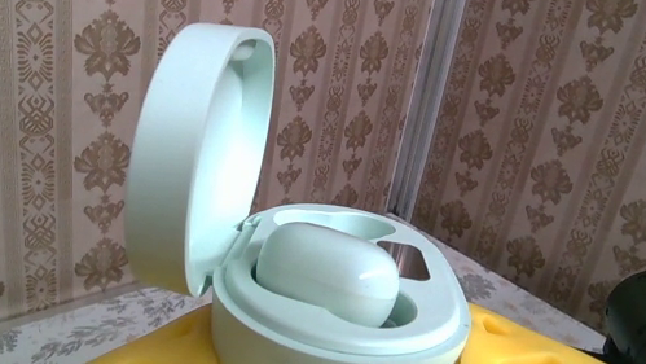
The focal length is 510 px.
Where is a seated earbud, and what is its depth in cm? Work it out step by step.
Pixel: (325, 272)
Edge pixels: (265, 244), (396, 296)
Apparent size = √((396 - 265)² + (296 - 244)²) = 141 px
Real size ≈ 2.0 cm
Distance from the camera = focal length × real size / apparent size = 510 × 2.0 / 141 = 7.2 cm
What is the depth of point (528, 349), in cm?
7.0
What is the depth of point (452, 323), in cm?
6.9
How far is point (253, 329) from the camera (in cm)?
6.3
